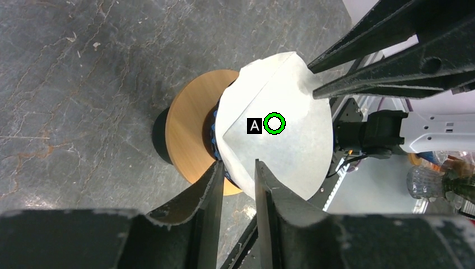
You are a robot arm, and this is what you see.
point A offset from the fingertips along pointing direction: 4.2 centimeters
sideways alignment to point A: 2.7 centimeters to the right
